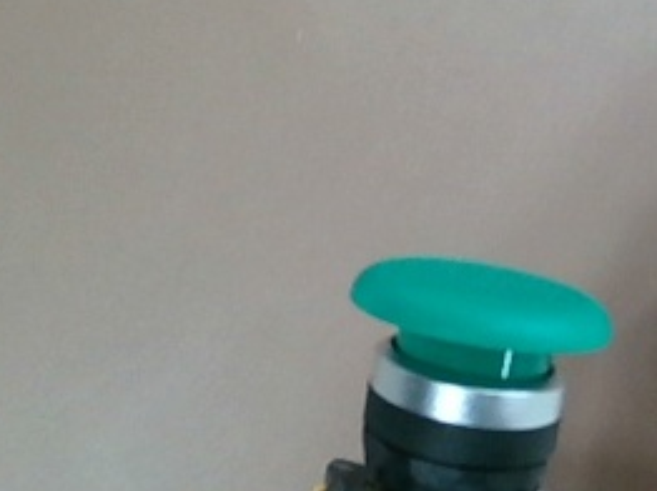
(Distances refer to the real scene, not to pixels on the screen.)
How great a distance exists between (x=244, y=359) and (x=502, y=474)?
13.76 inches

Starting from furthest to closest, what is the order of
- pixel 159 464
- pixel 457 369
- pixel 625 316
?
pixel 159 464, pixel 625 316, pixel 457 369

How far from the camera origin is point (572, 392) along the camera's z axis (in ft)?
1.411

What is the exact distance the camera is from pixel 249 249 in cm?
46.7

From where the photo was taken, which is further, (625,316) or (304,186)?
(304,186)

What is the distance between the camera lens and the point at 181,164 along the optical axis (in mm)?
469

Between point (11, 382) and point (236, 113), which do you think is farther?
point (11, 382)

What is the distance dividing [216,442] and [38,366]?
0.329 ft

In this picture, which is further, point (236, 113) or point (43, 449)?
point (43, 449)

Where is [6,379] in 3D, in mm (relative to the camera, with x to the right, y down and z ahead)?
(-162, 69, 530)

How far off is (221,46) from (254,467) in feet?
0.673

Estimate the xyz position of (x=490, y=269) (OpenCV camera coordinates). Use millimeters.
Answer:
(26, 4, 151)

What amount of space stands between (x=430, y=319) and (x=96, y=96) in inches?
14.26

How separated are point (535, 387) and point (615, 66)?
28.4 centimetres

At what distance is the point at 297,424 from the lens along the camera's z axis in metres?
0.481

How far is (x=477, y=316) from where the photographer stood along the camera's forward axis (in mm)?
139

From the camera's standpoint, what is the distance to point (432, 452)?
140 millimetres

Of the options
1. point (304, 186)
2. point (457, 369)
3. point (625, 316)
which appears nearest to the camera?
point (457, 369)

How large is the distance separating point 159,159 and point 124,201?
0.029 meters

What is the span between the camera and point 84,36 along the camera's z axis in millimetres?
470

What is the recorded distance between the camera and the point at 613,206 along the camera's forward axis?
405 millimetres

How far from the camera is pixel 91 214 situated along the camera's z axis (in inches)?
19.32

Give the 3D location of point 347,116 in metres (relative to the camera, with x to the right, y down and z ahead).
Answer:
(0.010, -0.057, 0.436)
